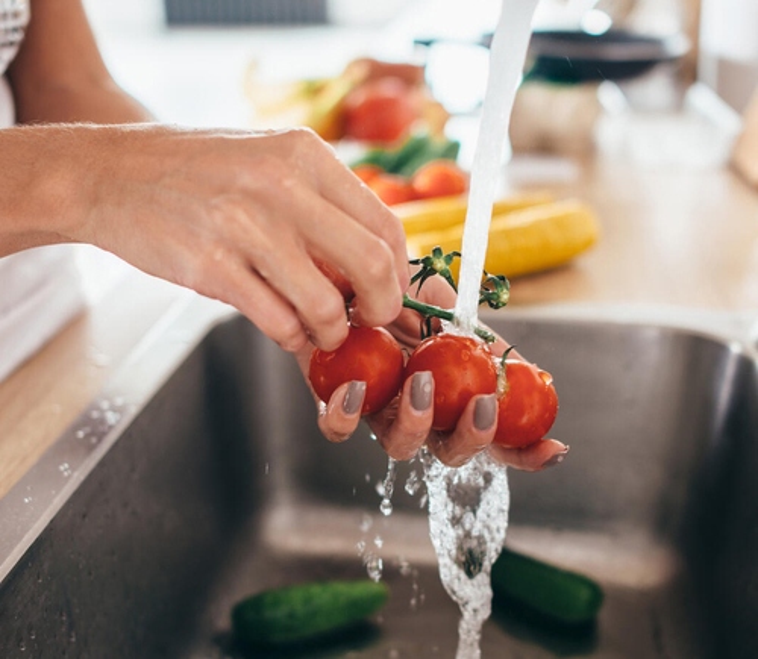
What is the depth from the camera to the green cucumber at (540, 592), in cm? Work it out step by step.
Edge pixels: (491, 572), (599, 610)
True size parallel to the image plane ~ 11.9 cm
Size in pixels = sqrt((599 - 491)**2 + (610 - 572)**2) = 114 px
Focal length ~ 880 px
Distance = focal length * true size / size in pixels = 880 * 11.9 / 114 = 91.9 cm
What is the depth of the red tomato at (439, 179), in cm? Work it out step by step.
Edge pixels: (411, 179), (468, 179)
True size parallel to the image plane ~ 9.0 cm
Size in pixels = 468 - 411 = 57 px
Distance = focal length * true size / size in pixels = 880 * 9.0 / 57 = 138.9 cm
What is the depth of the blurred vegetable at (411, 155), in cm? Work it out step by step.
Edge pixels: (353, 169), (444, 139)
True size parallel to the image plane ~ 17.3 cm
Size in pixels = sqrt((444 - 353)**2 + (169 - 139)**2) = 96 px
Distance = focal length * true size / size in pixels = 880 * 17.3 / 96 = 158.6 cm
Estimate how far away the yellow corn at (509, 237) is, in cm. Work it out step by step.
Edge pixels: (411, 256), (592, 212)
True size parallel to the image plane ~ 25.3 cm
Size in pixels = sqrt((592 - 411)**2 + (256 - 212)**2) = 186 px
Distance = focal length * true size / size in pixels = 880 * 25.3 / 186 = 119.7 cm
